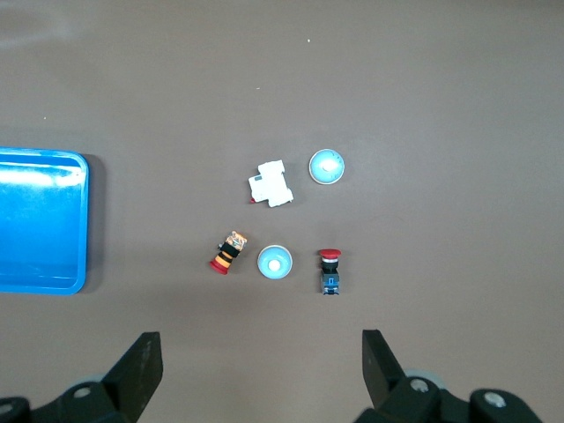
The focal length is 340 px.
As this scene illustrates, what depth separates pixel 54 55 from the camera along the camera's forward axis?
631mm

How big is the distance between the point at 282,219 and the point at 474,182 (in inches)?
14.35

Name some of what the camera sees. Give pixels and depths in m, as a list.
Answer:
- tray (39,220): 0.640 m

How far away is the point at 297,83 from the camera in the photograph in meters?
0.628

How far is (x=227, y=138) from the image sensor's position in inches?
24.97

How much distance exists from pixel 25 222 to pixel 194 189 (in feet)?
1.079

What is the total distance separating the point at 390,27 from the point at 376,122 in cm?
17.4

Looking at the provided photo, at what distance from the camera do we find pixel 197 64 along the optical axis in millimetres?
629

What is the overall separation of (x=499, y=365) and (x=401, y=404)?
0.707 meters

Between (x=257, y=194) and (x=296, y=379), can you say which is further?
(x=296, y=379)

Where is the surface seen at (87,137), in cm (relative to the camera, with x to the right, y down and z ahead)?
(-36.9, -14.3, 63.6)

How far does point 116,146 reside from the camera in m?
0.636

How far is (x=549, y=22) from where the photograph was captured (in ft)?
2.020

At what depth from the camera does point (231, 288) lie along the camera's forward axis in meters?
0.646

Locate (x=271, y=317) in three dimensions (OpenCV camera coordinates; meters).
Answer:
(-0.023, 0.199, 0.648)

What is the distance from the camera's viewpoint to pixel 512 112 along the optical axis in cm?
62.4

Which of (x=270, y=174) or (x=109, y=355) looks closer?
(x=270, y=174)
